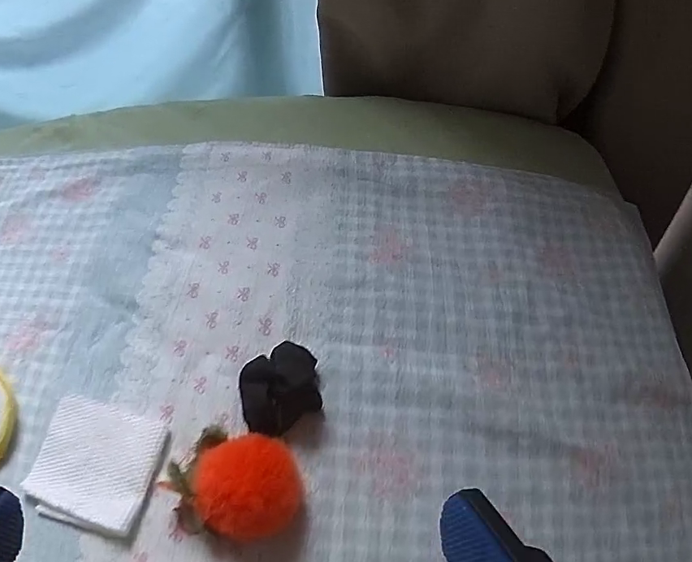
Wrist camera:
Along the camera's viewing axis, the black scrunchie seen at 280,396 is 34.9 cm out.
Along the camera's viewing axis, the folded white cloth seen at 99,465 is 33.0 cm out.
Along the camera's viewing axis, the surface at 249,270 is 45.5 cm out.
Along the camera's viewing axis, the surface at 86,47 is 75.5 cm out.
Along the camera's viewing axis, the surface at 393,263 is 46.3 cm out.
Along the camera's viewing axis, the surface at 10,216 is 50.1 cm out.
